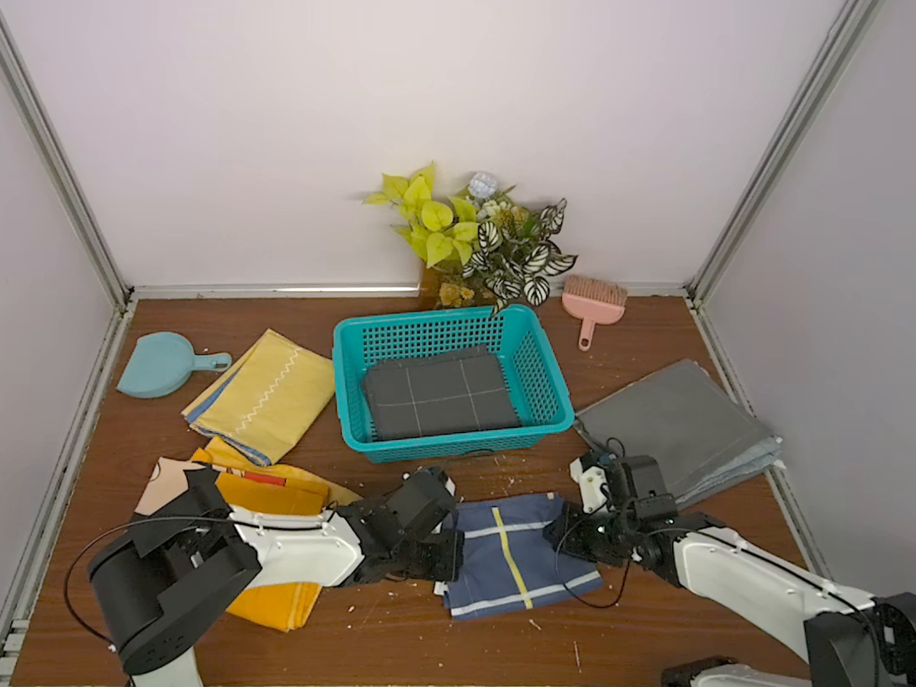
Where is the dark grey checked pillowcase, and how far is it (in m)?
(462, 389), 1.067 m
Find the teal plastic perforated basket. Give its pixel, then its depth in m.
(482, 378), 1.075 m
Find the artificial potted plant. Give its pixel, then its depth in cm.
(465, 266), 93.2 cm
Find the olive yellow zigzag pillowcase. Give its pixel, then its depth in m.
(259, 404), 1.050 m
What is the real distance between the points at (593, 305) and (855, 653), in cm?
84.3
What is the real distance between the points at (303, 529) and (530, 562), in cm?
45.0
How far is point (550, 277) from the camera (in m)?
0.966
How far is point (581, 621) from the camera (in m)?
0.835
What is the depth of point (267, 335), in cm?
115.2
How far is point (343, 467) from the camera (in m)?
0.984
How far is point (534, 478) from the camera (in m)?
0.970
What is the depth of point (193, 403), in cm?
105.2
